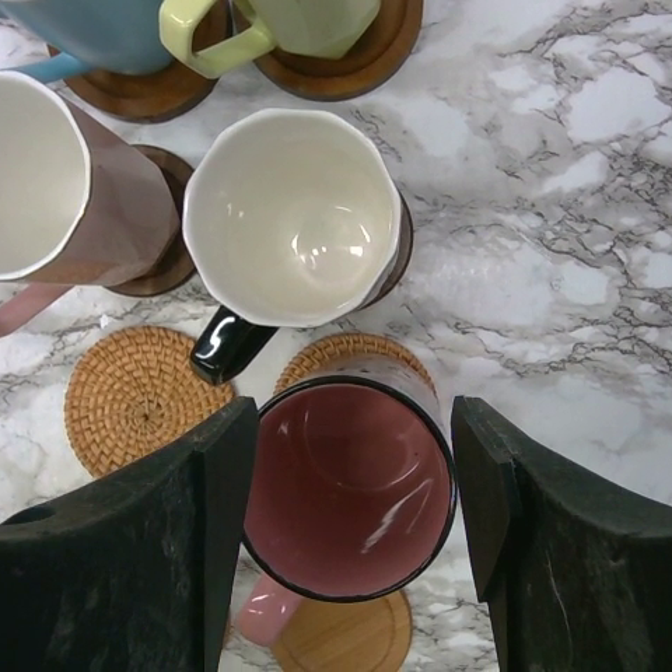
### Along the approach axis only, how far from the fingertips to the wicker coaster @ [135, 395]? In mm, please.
107 mm

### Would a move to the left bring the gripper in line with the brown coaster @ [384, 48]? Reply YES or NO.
NO

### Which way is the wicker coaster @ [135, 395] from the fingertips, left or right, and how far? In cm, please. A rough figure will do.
14 cm to the left

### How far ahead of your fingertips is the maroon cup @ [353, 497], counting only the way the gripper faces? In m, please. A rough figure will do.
0.05 m

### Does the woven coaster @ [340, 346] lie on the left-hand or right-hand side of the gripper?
Left

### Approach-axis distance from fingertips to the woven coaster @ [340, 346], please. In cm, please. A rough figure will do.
12 cm

